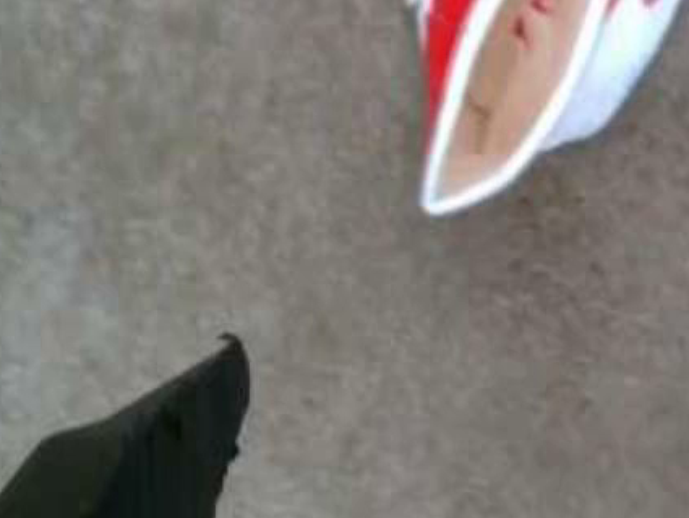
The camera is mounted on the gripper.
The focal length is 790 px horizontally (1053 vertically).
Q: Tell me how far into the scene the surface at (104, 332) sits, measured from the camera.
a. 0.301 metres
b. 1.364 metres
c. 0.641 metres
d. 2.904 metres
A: a
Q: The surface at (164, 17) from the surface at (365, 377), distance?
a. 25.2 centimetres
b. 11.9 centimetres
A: b
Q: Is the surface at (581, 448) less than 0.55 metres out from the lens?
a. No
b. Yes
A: b
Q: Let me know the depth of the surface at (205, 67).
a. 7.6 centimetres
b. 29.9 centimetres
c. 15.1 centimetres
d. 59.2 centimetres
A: b
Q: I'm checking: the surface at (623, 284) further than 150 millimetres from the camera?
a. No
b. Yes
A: b
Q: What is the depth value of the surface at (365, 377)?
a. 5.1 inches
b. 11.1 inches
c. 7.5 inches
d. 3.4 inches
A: b
